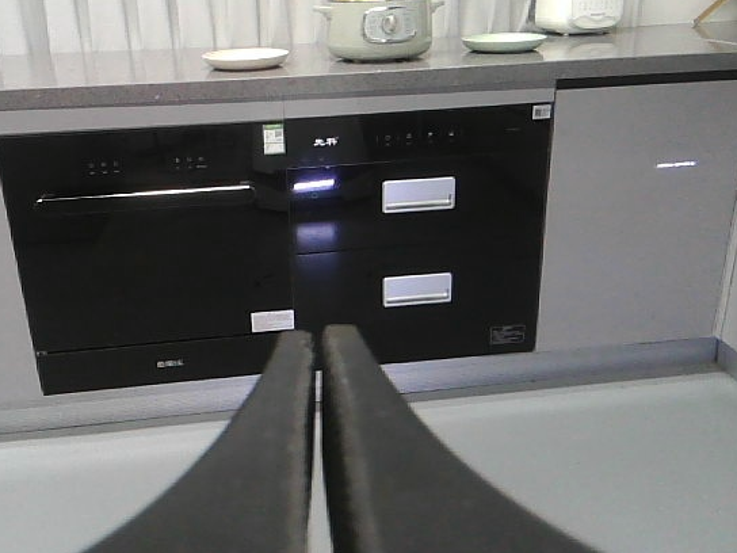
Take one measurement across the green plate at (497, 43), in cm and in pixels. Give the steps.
Physical span ≈ 17.7 cm
Edges: (464, 43), (542, 43)
Span in the image = 542 − 464 = 78 px
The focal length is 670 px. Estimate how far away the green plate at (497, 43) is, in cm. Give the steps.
Distance from the camera = focal length × physical span / span in the image = 670 × 17.7 / 78 = 152.0 cm
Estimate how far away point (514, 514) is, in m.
0.064
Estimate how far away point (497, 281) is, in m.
1.600
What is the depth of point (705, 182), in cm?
155.4
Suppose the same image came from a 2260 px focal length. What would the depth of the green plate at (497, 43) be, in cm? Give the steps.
Distance from the camera = focal length × physical span / span in the image = 2260 × 17.7 / 78 = 512.8 cm
